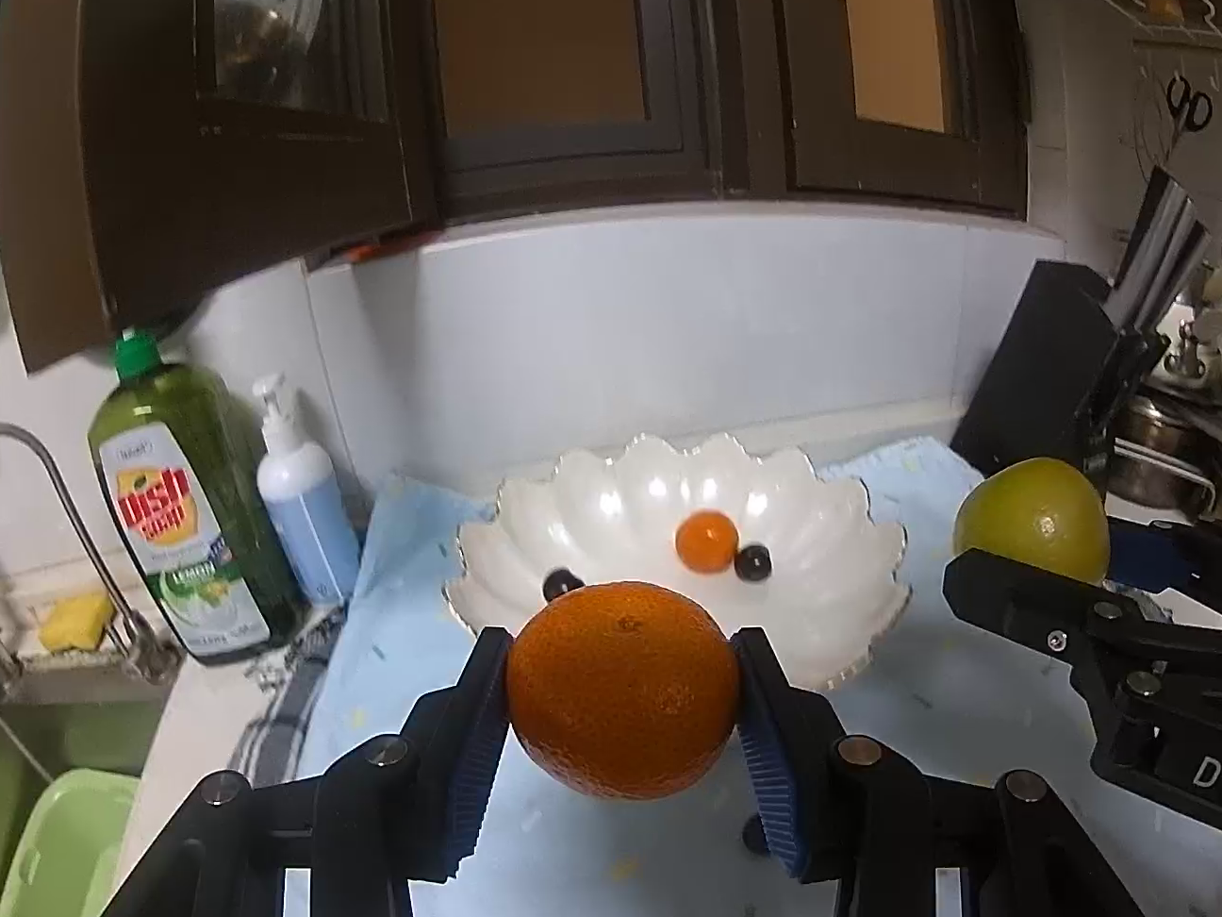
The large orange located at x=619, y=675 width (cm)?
The large orange located at x=619, y=675: about 4.3 centimeters.
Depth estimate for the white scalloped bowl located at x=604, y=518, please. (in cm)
The depth is 45.6 centimeters.
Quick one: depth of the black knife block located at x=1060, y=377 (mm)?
The camera is 378 millimeters from the black knife block located at x=1060, y=377.
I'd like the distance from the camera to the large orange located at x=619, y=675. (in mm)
Depth: 97 millimeters.
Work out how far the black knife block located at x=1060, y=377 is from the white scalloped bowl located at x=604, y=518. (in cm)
About 40.7 centimeters, straight-line.
